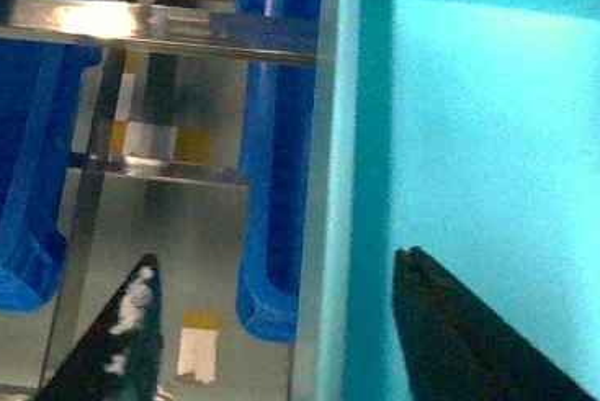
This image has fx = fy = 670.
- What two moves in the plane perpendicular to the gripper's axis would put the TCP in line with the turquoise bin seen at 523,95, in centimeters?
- The sideways and vertical offset from the gripper's axis to the turquoise bin seen at 523,95 is 9.9 cm right and 4.0 cm down.
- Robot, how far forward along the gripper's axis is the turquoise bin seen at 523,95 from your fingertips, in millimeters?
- That'd be 133 mm.
